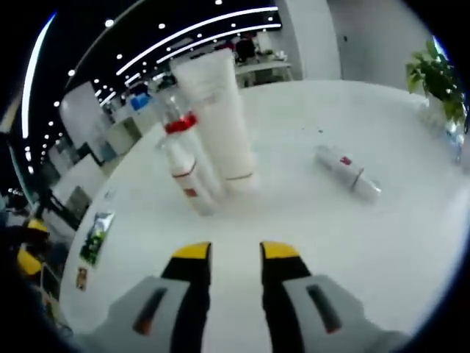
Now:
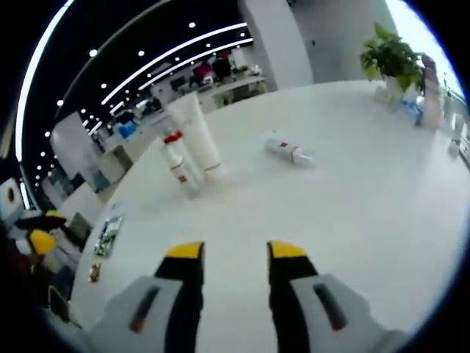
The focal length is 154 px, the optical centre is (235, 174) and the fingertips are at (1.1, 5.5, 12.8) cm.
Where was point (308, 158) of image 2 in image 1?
[378, 190]
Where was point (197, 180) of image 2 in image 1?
[216, 194]
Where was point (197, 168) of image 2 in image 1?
[217, 175]
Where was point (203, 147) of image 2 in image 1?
[233, 143]
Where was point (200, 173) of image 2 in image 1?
[220, 184]
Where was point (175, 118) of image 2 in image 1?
[188, 91]
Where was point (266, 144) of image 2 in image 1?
[318, 153]
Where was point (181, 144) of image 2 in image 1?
[193, 136]
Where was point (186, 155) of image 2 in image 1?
[200, 155]
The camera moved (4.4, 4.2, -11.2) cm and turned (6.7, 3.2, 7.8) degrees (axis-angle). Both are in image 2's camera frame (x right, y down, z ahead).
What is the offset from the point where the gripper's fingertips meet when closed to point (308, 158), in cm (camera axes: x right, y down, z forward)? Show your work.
In image 1: (378, 190)
Lens distortion: too large to triangulate
Depth by eye ~ 25.8 cm
Right of the camera ~ 13.2 cm
Down from the camera ~ -3.0 cm
From the fingertips = (right, down, depth) - fingertips = (13.2, -3.0, 25.8) - (1.1, 5.5, 12.8) = (12.1, -8.5, 13.0) cm
Would the fingertips close on that exact spot? no
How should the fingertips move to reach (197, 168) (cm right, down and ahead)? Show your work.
In image 1: (217, 175)
Lens distortion: small
With the camera's turn undone = (217, 175) rotated by (-6.7, -3.2, -7.8) degrees = (210, 196)
Shift in y = 196 - 168 = 28 px
Pixels from centre = 196 - 174 = 22 px
Depth = (focal length * move down - pixels from centre * move ahead) / shift = (154 * 4.2 - 22 * (-11.2)) / 28 = (646.8 - (-246.4)) / 28 = 893.2 / 28 = 31.9 cm
Right of the camera ~ -8.0 cm
Down from the camera ~ -1.4 cm
From the fingertips = (right, down, depth) - fingertips = (-8.0, -1.4, 31.9) - (1.1, 5.5, 12.8) = (-9.1, -6.9, 19.1) cm
Would the fingertips close on that exact spot? no
